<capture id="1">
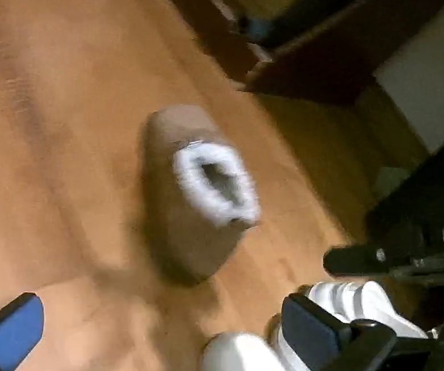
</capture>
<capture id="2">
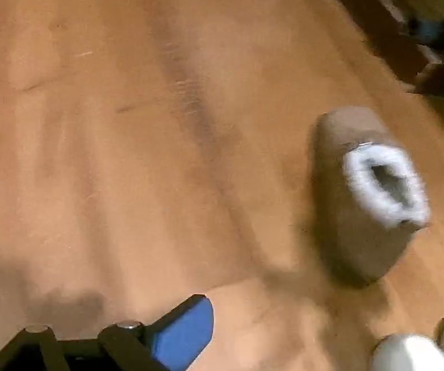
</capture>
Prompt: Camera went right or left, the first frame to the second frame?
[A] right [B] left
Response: [B]

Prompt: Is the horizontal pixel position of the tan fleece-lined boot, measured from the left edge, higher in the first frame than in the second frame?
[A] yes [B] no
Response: [B]

